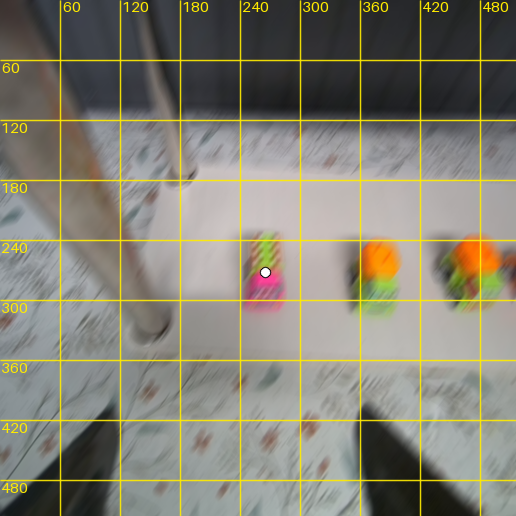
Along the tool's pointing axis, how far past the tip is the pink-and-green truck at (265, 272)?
Around 5.2 inches forward.
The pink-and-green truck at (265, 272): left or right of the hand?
The pink-and-green truck at (265, 272)? right.
